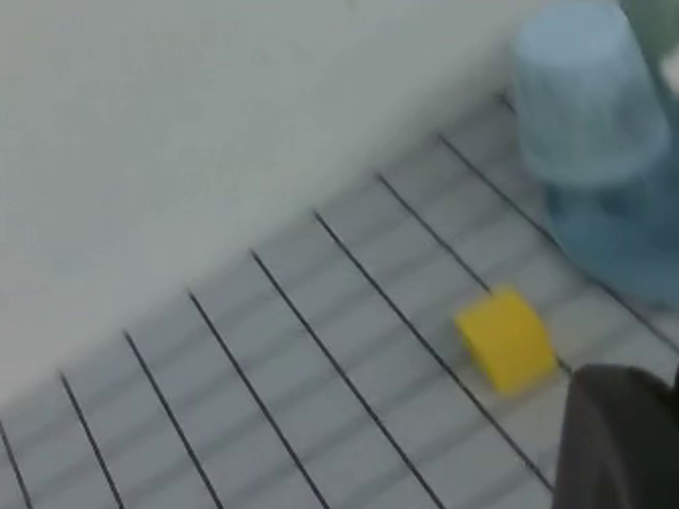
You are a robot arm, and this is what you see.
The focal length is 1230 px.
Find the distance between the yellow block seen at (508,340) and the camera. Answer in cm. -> 62.3 cm.
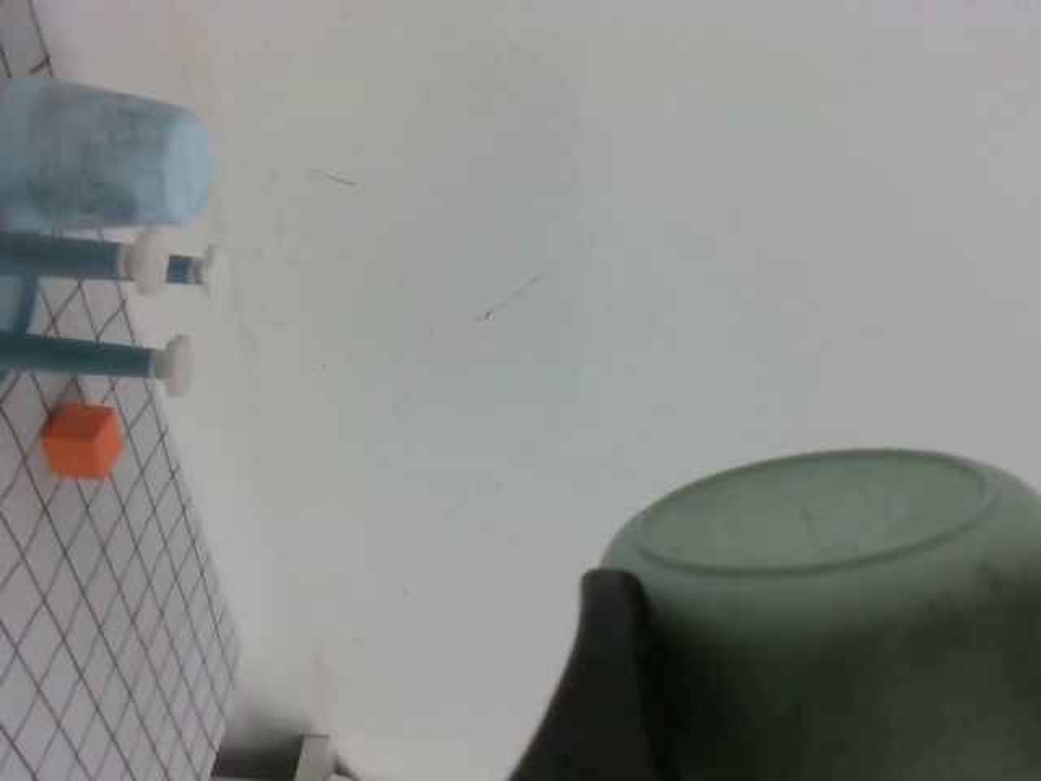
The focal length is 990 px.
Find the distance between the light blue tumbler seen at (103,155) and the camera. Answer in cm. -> 49.0 cm.
